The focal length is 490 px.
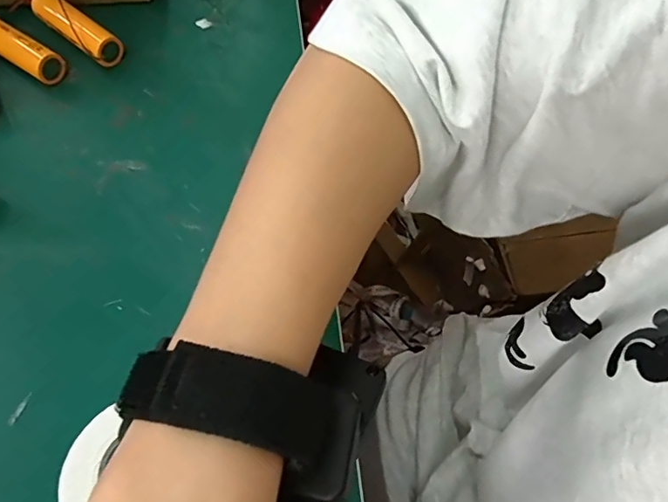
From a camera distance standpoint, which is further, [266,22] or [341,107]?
[266,22]

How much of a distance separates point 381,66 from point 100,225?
219 millimetres

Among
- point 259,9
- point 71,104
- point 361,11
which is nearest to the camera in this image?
point 361,11

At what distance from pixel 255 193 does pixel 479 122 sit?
84mm

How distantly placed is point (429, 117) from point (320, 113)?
0.045m

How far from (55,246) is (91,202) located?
1.38 inches

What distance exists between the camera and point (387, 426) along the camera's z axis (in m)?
0.450

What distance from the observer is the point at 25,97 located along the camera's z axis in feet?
1.136

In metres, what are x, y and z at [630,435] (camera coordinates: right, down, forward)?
(0.103, 0.064, 0.167)

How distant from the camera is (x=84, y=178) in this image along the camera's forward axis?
0.323 meters

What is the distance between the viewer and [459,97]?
179 millimetres

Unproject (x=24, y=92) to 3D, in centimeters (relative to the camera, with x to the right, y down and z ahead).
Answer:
(-21.8, -11.1, 34.7)

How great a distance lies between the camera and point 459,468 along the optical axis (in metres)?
0.368

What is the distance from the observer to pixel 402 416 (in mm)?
449

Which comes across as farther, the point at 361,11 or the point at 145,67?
the point at 145,67

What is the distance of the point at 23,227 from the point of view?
30.9 centimetres

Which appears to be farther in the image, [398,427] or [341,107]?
[398,427]

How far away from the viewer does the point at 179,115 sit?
13.34 inches

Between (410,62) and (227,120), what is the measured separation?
0.188m

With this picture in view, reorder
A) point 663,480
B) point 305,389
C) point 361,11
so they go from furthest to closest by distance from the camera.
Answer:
point 361,11 → point 663,480 → point 305,389

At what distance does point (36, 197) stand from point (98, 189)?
0.129 ft

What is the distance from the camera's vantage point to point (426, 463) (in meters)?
0.413

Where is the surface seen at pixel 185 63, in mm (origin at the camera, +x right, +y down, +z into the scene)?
(-109, -137, 360)
